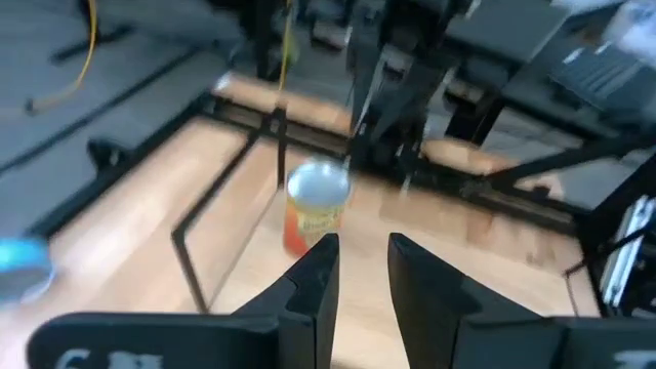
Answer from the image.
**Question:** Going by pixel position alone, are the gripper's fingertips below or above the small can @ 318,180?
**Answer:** Below.

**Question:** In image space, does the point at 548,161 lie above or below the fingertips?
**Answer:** Above.

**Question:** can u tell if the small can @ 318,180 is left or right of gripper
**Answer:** Left.

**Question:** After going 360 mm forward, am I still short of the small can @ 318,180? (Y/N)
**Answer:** N.

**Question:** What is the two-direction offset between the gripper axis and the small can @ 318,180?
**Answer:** Left 25 mm, down 59 mm.

